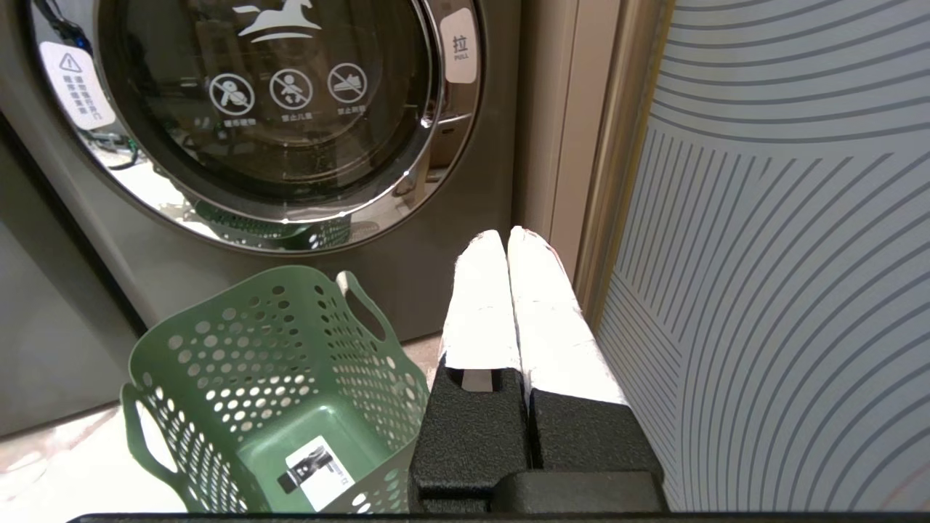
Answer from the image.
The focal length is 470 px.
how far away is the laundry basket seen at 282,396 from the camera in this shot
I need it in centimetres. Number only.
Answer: 82.4
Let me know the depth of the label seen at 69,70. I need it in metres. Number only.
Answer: 0.528
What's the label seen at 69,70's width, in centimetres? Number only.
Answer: 5.0
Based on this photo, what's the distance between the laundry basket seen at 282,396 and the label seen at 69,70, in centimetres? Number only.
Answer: 55.3
